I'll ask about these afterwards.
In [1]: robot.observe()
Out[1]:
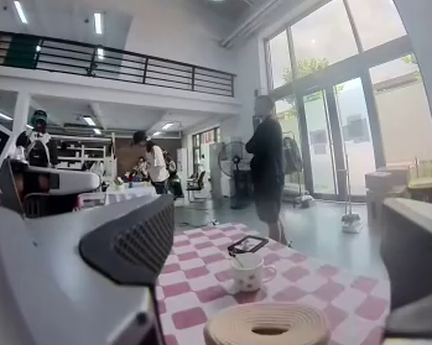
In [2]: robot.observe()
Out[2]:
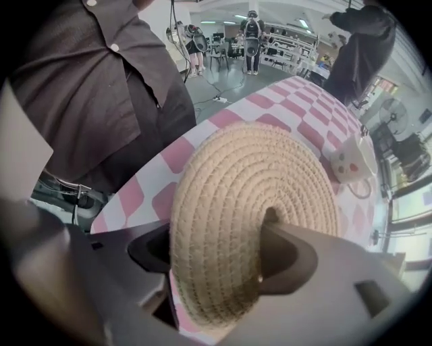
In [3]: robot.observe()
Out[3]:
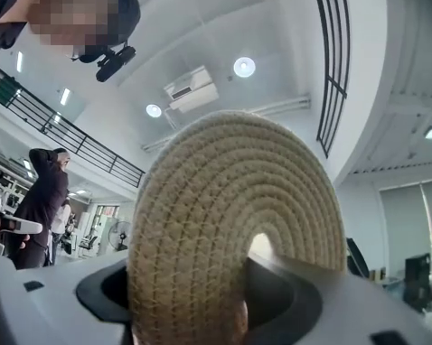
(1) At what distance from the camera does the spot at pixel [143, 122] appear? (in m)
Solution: 5.41 meters
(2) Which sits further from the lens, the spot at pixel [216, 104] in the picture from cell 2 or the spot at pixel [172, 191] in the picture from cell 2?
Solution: the spot at pixel [216, 104] in the picture from cell 2
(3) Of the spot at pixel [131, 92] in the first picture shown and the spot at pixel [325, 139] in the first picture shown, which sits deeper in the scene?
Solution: the spot at pixel [131, 92] in the first picture shown
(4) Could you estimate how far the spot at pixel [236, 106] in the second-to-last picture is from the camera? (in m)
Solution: 0.25 meters
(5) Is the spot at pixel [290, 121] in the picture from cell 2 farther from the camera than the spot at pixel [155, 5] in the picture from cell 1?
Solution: nope
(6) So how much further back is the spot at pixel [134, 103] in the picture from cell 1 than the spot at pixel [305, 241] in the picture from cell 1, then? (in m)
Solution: 1.79 meters
